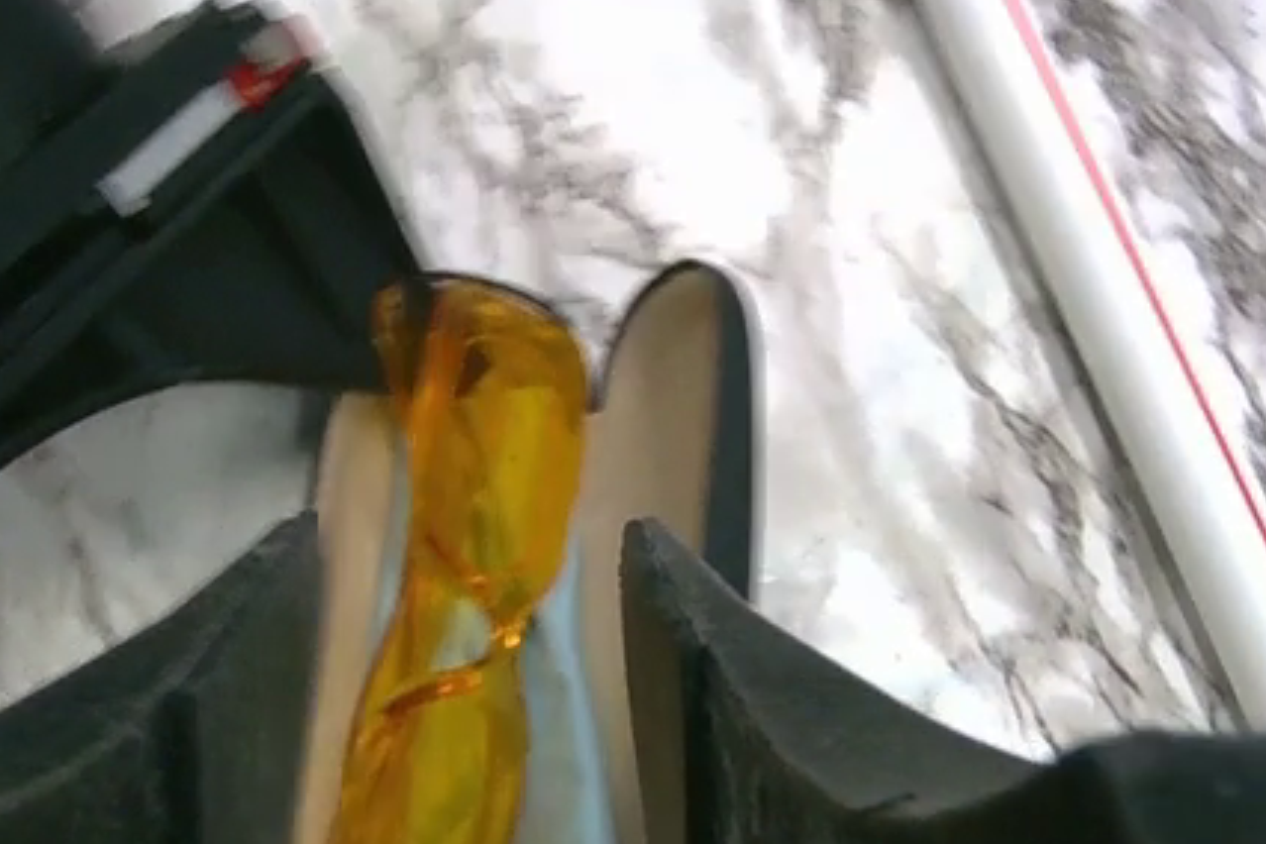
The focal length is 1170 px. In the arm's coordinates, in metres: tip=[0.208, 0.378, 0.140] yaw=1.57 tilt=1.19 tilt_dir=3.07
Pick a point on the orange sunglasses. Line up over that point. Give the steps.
Orange sunglasses: pixel (453, 658)
Spot straight below the gripper: (410, 639)
Gap right in the image ≈ 0.009 m
Gap up in the image ≈ -0.004 m
Image right, in the arm's axes = (cos(yaw), sin(yaw)) = (cos(1.57), sin(1.57)) = (0.001, 1.000)
Image up, in the arm's axes = (-sin(yaw), cos(yaw)) = (-1.000, 0.001)
Move = gap right × image right + gap up × image up = 0.009 × (0.001, 1.000) + (-0.004) × (-1.000, 0.001) = (0.004, 0.009) m
Target = tip + move = (0.208, 0.378) + (0.004, 0.009) = (0.212, 0.387) m
Length of the move = √(0.004² + 0.009²) = 0.010 m
Lined up already (within 0.02 m)? 0.010 < 0.02, so yes
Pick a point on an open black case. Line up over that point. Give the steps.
Open black case: pixel (738, 420)
Spot straight below the gripper: (410, 639)
Gap right in the image ≈ 0.058 m
Gap up in the image ≈ 0.036 m
Image right, in the arm's axes = (cos(yaw), sin(yaw)) = (cos(1.57), sin(1.57)) = (0.001, 1.000)
Image up, in the arm's axes = (-sin(yaw), cos(yaw)) = (-1.000, 0.001)
Move = gap right × image right + gap up × image up = 0.058 × (0.001, 1.000) + 0.036 × (-1.000, 0.001) = (-0.036, 0.058) m
Target = tip + move = (0.208, 0.378) + (-0.036, 0.058) = (0.172, 0.436) m
Length of the move = √((-0.036)² + 0.058²) = 0.068 m
Lined up already (within 0.02 m)? 0.068 ≥ 0.02, so no
